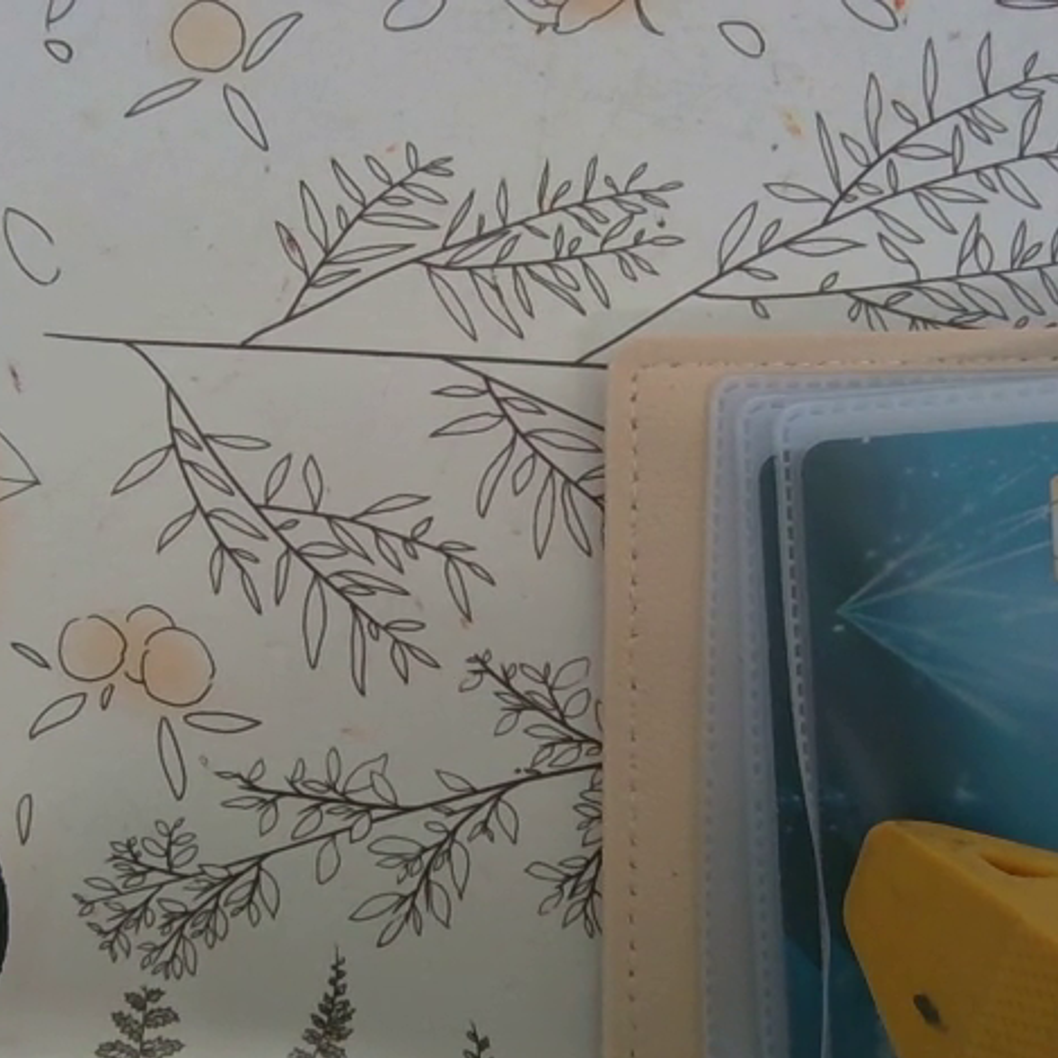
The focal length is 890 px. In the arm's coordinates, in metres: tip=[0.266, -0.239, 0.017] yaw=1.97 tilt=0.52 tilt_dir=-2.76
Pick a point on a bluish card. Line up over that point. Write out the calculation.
Bluish card: at (971, 553)
Where the gripper would land: (425, 844)
Offset right in the image ≈ 0.058 m
Offset up in the image ≈ 0.032 m
Image right, in the arm's axes = (cos(yaw), sin(yaw)) = (cos(1.97), sin(1.97)) = (-0.389, 0.921)
Image up, in the arm's axes = (-sin(yaw), cos(yaw)) = (-0.921, -0.389)
Move = offset right * image right + offset up * image up = 0.058 * (-0.389, 0.921) + 0.032 * (-0.921, -0.389) = (-0.052, 0.041) m
Target = tip + move = (0.266, -0.239) + (-0.052, 0.041) = (0.214, -0.198) m
Distance to move = sqrt((-0.052)^2 + 0.041^2) = 0.066 m
Lined up to begin with (within 0.02 m)? 0.066 >= 0.02, so no
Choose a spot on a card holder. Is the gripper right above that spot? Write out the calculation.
Card holder: at (659, 885)
Where the gripper would land: (425, 844)
Offset right in the image ≈ 0.027 m
Offset up in the image ≈ -0.006 m
Image right, in the arm's axes = (cos(yaw), sin(yaw)) = (cos(1.97), sin(1.97)) = (-0.389, 0.921)
Image up, in the arm's axes = (-sin(yaw), cos(yaw)) = (-0.921, -0.389)
Move = offset right * image right + offset up * image up = 0.027 * (-0.389, 0.921) + (-0.006) * (-0.921, -0.389) = (-0.005, 0.027) m
Target = tip + move = (0.266, -0.239) + (-0.005, 0.027) = (0.261, -0.212) m
Distance to move = sqrt((-0.005)^2 + 0.027^2) = 0.027 m
Lined up (within 0.02 m)? 0.027 >= 0.02, so no
